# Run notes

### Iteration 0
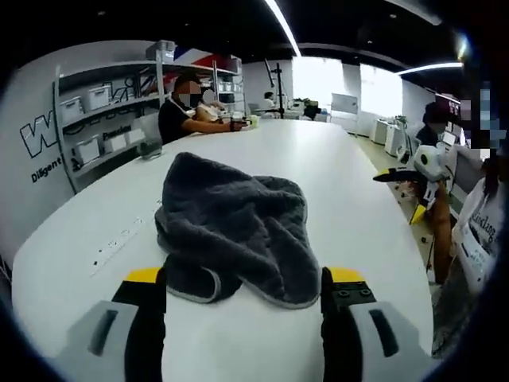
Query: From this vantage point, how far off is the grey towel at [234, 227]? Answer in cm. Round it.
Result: By my estimate, the grey towel at [234, 227] is 24 centimeters from the camera.
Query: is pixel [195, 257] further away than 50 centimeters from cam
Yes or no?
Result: No.

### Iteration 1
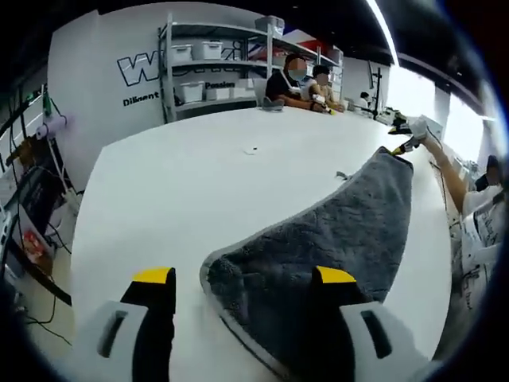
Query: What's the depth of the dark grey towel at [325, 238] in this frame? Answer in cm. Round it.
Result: The camera is separated from the dark grey towel at [325, 238] by 19 centimeters.
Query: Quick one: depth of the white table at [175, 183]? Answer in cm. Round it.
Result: The camera is separated from the white table at [175, 183] by 32 centimeters.

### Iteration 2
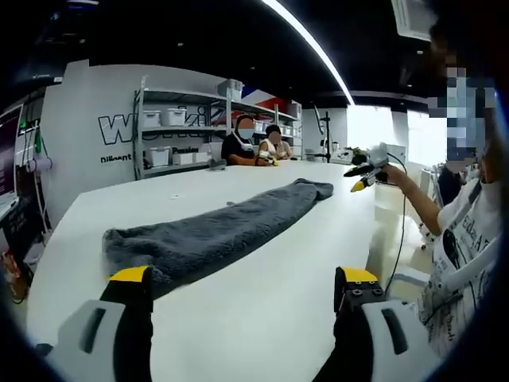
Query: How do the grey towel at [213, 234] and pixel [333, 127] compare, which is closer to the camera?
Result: Of the grey towel at [213, 234] and pixel [333, 127], nearest the camera position is the grey towel at [213, 234].
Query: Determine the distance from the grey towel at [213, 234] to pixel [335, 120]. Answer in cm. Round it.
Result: Taking depth into account, the grey towel at [213, 234] and pixel [335, 120] are 616 centimeters apart.
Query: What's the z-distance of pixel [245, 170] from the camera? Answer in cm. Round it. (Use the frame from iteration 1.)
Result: The image puts pixel [245, 170] at a depth of 36 centimeters.
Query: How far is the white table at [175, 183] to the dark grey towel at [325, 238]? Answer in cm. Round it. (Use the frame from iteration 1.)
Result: The Euclidean distance from the white table at [175, 183] to the dark grey towel at [325, 238] measures 29 centimeters.
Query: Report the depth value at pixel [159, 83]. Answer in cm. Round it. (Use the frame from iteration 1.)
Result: Pixel [159, 83] sits 172 centimeters from the camera.
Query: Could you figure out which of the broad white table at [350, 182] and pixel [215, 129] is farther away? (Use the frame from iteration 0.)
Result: Given the broad white table at [350, 182] and pixel [215, 129], the farther one from the lens is pixel [215, 129].
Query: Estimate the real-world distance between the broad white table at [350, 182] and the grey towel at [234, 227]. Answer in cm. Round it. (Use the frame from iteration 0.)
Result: Straight-line distance, the broad white table at [350, 182] to the grey towel at [234, 227]: 38 centimeters.
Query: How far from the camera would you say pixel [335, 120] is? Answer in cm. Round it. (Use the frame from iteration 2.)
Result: Pixel [335, 120] is at a depth of 494 centimeters.
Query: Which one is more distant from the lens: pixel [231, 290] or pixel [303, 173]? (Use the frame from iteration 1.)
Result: Seen from the camera, of pixel [231, 290] and pixel [303, 173] the further one is pixel [303, 173].
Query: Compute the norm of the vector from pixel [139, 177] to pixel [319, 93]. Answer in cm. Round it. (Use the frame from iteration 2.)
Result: The distance of pixel [139, 177] from pixel [319, 93] is about 548 centimeters.
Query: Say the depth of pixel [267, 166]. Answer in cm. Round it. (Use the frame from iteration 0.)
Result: The camera depth at pixel [267, 166] is 55 centimeters.
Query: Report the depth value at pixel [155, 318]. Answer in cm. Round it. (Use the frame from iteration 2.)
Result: The range from the camera to pixel [155, 318] is 12 centimeters.
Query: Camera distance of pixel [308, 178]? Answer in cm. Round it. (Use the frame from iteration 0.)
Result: The distance from the camera to pixel [308, 178] comes out to 47 centimeters.
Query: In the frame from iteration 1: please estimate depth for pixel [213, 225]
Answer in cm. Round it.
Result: Pixel [213, 225] appears at a camera distance of 24 centimeters.
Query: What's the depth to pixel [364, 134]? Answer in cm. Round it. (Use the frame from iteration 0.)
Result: Looking through the camera, pixel [364, 134] is about 481 centimeters away.
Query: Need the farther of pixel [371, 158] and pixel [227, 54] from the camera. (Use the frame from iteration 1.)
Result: Of pixel [371, 158] and pixel [227, 54], the more distant from the viewpoint is pixel [227, 54].
